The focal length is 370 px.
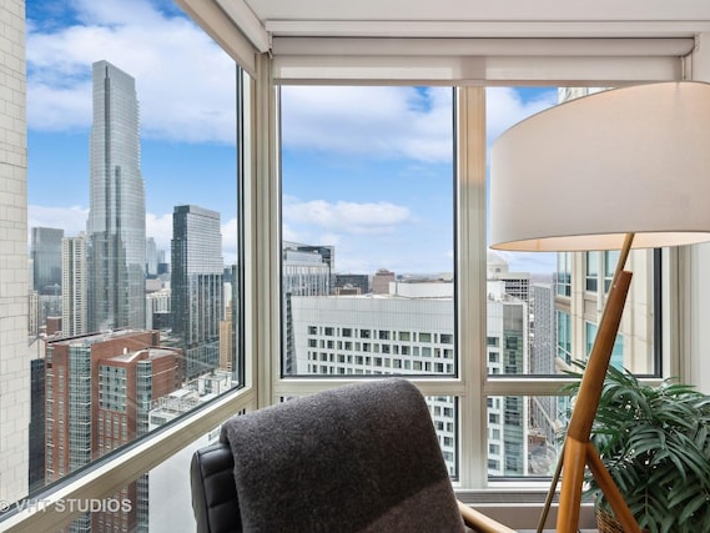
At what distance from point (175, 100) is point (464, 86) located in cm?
128

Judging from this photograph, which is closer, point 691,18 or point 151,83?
point 151,83

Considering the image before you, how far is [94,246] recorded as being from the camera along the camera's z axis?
1047 millimetres

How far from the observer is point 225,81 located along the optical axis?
1.66m

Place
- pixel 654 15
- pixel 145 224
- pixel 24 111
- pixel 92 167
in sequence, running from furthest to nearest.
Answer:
pixel 654 15 > pixel 145 224 > pixel 92 167 > pixel 24 111

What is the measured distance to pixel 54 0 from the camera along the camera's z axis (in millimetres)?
946

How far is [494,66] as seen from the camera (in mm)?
1778

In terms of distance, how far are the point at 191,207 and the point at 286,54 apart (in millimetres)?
876

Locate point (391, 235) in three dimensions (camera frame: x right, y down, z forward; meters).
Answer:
(0.18, -0.16, 1.91)

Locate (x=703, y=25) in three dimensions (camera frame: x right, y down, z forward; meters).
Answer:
(1.56, -1.08, 1.68)

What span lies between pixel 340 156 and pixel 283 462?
1426 millimetres

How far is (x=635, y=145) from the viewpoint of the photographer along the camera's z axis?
0.76 metres

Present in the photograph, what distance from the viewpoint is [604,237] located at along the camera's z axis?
1198 millimetres

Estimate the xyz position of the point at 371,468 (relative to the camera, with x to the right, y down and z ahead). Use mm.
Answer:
(46, 567, 1052)

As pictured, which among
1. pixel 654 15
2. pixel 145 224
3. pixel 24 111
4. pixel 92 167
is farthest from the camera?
pixel 654 15

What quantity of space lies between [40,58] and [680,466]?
6.86 ft

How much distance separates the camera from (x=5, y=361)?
82cm

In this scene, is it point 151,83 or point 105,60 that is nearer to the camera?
point 105,60

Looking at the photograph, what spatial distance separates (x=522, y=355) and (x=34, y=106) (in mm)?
2072

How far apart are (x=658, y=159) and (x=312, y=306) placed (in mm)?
1496

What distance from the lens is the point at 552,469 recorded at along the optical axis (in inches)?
75.4

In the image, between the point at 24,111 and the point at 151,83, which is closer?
the point at 24,111

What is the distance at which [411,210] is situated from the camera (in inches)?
75.3
